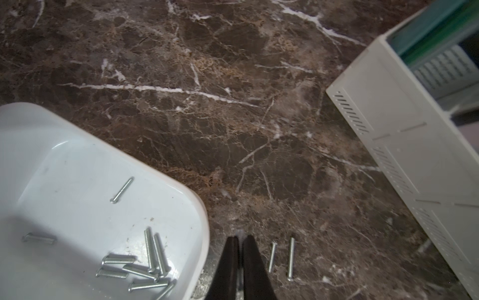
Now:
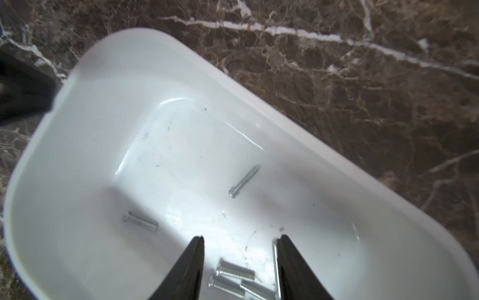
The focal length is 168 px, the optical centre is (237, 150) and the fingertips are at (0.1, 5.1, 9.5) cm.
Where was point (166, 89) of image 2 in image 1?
[54, 137]
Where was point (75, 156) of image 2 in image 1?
out of view
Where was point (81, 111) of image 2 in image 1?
out of view
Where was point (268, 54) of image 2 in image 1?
[137, 103]
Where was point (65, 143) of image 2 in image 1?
out of view
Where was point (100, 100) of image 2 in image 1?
out of view
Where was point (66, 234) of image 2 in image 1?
out of view
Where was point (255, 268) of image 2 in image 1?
[135, 253]
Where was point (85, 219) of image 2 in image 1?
out of view
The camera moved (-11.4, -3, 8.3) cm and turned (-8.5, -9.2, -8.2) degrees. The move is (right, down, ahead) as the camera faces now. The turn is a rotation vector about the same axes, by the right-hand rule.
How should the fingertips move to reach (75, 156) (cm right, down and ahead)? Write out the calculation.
In image 1: out of view, so can't triangulate
Depth ≈ 12.5 cm
Right of the camera = (x − centre x) × depth ÷ focal length = (75 − 237) × 12.5 ÷ 168 = -12.1 cm
Down from the camera = (y − centre y) × depth ÷ focal length = (156 − 150) × 12.5 ÷ 168 = 0.4 cm
Offset = (right, down, depth) − fingertips = (-12.1, 0.4, 12.5) − (0.1, 5.1, 9.5) = (-12.2, -4.7, 3.0) cm
Between the fingers? no
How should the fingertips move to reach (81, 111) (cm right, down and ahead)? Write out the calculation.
In image 1: out of view, so can't triangulate
Depth ≈ 11.2 cm
Right of the camera = (x − centre x) × depth ÷ focal length = (81 − 237) × 11.2 ÷ 168 = -10.4 cm
Down from the camera = (y − centre y) × depth ÷ focal length = (111 − 150) × 11.2 ÷ 168 = -2.6 cm
Offset = (right, down, depth) − fingertips = (-10.4, -2.6, 11.2) − (0.1, 5.1, 9.5) = (-10.5, -7.7, 1.7) cm
Between the fingers? no
